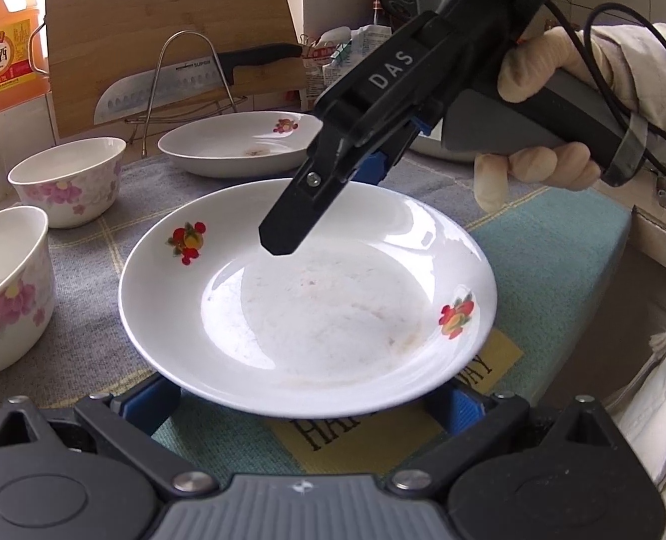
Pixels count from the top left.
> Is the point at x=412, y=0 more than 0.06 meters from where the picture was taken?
yes
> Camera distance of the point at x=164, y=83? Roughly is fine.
In this image, the depth of the point at x=164, y=83 is roughly 0.38 meters.
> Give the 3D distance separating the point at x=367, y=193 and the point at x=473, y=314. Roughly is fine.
Measured in 3D, the distance from the point at x=367, y=193 to the point at x=473, y=314 is 0.12 meters.
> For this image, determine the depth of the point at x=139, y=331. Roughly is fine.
In this image, the depth of the point at x=139, y=331 is roughly 0.13 meters.
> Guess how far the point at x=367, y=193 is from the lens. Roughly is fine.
Looking through the camera, the point at x=367, y=193 is about 0.24 meters away.
